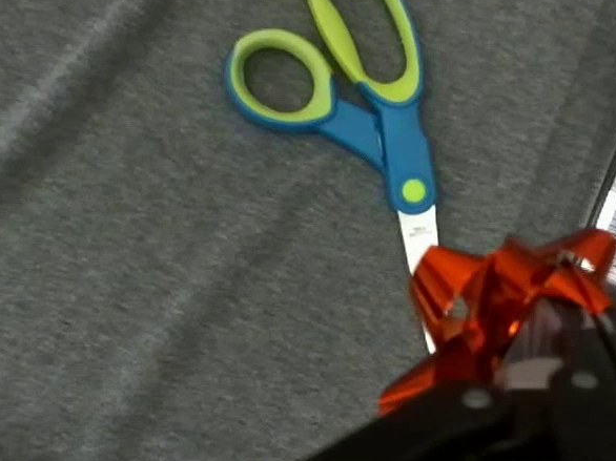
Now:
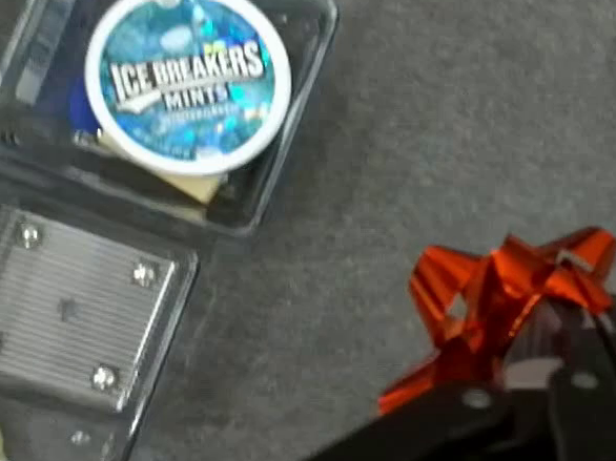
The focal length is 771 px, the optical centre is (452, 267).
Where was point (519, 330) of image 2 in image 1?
moved
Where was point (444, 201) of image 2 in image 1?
out of view
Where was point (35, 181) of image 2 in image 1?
out of view
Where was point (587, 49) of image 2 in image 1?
out of view
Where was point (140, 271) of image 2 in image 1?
out of view
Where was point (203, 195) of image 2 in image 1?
out of view
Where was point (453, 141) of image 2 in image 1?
out of view
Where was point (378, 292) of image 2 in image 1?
out of view
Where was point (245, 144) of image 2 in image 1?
out of view
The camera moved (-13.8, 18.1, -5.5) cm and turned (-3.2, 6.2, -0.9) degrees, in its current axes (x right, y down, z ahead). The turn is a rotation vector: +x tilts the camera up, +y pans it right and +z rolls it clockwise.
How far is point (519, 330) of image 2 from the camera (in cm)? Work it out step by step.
Same point in image 1: it moved, so can't triangulate
Depth by eye ≈ 16.3 cm
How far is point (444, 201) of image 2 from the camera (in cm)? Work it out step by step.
Same point in image 1: out of view, so can't triangulate
Depth by eye ≈ 38.4 cm
